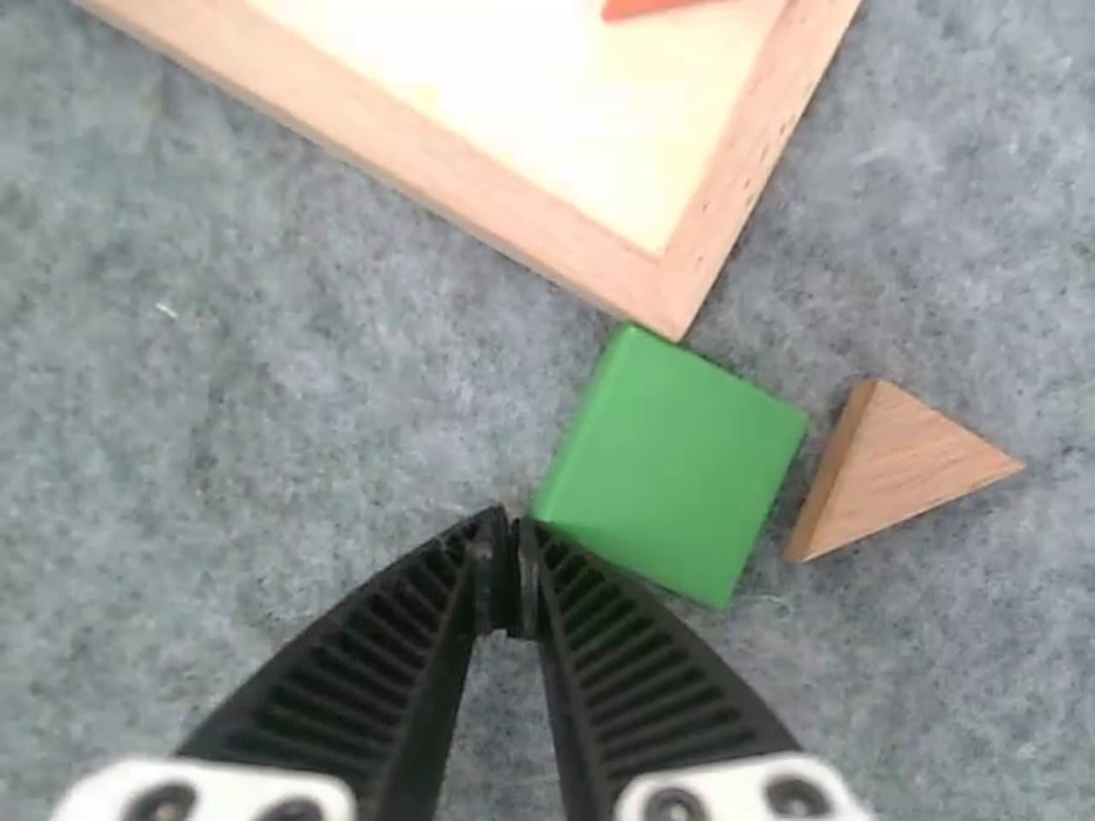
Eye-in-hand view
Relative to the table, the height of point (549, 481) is 0 cm.
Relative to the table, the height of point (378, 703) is 4 cm.
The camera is 13 cm above the table.
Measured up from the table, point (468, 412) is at 0 cm.
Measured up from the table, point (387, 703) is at 4 cm.
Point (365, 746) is 4 cm above the table.
